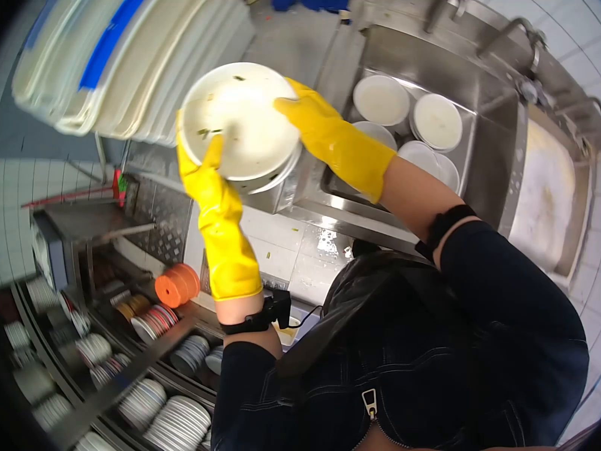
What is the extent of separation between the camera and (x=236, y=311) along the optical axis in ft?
1.072

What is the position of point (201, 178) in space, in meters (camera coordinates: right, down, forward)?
(-0.136, -0.063, 0.291)

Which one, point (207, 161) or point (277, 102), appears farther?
point (277, 102)

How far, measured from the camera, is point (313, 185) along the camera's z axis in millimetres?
523

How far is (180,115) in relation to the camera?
278 mm

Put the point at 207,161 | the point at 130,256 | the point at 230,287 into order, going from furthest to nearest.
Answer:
the point at 130,256
the point at 230,287
the point at 207,161

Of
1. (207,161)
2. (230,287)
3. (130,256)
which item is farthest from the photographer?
(130,256)

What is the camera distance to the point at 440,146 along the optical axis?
0.621 meters

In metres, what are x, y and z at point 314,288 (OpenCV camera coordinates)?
(0.085, 0.398, 1.421)

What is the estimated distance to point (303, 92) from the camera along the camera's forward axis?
32.0 cm

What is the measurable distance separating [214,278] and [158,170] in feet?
1.488

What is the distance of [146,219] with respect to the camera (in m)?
1.619

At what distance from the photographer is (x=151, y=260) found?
1.682 m

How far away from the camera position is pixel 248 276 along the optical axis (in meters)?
0.333

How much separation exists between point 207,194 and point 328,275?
1224 mm

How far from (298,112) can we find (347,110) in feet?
1.665

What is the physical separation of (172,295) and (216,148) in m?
1.483

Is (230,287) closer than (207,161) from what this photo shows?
No

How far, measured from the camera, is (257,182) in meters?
0.430

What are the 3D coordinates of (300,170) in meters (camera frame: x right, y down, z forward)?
(-0.001, -0.125, 0.517)

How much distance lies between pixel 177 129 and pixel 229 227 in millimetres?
165

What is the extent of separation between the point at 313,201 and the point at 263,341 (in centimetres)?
32.2
